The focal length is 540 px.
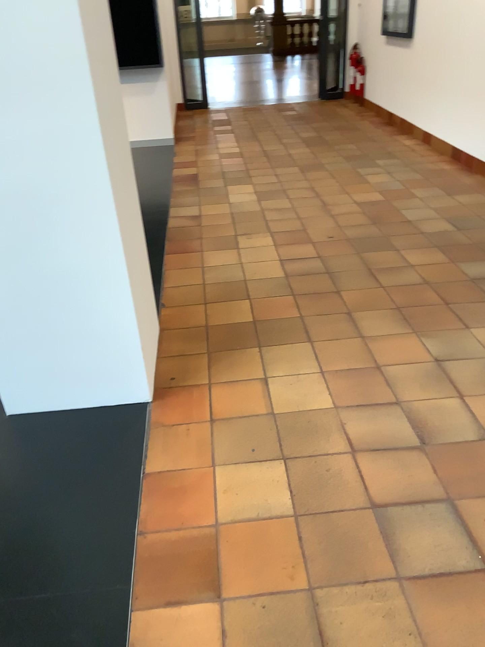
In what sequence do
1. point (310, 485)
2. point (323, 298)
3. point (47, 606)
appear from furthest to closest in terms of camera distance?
point (323, 298)
point (310, 485)
point (47, 606)

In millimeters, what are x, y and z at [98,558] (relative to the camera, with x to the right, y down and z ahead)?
(-431, 730, 1620)

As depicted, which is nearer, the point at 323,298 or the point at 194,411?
the point at 194,411

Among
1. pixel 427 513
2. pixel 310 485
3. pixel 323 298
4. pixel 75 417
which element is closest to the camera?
pixel 427 513

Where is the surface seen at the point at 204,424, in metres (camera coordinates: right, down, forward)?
(-0.15, 0.43, 2.12)

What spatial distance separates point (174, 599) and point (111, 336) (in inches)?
37.5

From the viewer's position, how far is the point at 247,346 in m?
2.60

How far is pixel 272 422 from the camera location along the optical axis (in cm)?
211

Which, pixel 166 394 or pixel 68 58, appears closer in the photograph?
pixel 68 58

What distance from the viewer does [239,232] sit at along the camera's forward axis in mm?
3916

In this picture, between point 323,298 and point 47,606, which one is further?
point 323,298

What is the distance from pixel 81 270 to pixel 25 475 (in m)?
0.77

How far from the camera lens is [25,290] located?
6.29ft

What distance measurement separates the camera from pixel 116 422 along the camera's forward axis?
7.11 feet

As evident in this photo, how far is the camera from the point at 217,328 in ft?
9.06

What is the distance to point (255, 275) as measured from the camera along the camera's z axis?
3.29m

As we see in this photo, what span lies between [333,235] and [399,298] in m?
1.01

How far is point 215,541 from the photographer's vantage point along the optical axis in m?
1.65

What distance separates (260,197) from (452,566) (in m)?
3.56

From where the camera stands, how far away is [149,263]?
347 centimetres

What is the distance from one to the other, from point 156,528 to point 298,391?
839 millimetres

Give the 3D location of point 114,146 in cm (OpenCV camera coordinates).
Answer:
(-54, -71, 225)

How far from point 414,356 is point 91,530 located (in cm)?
154
